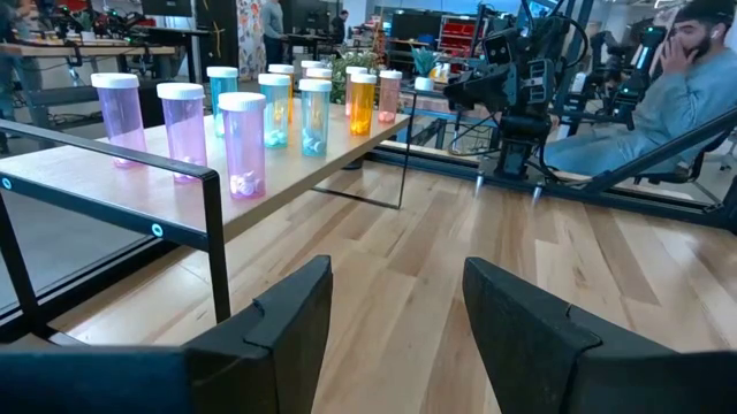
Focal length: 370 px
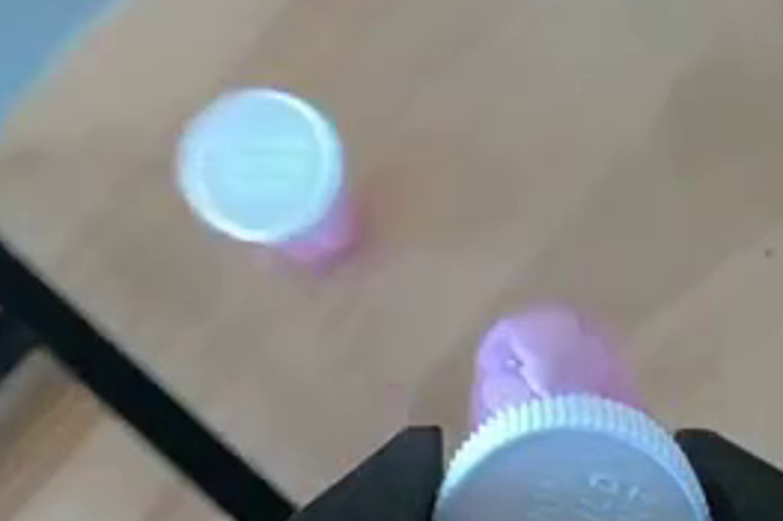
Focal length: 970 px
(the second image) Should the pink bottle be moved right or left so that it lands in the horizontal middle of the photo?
Right

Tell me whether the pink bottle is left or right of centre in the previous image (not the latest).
Left

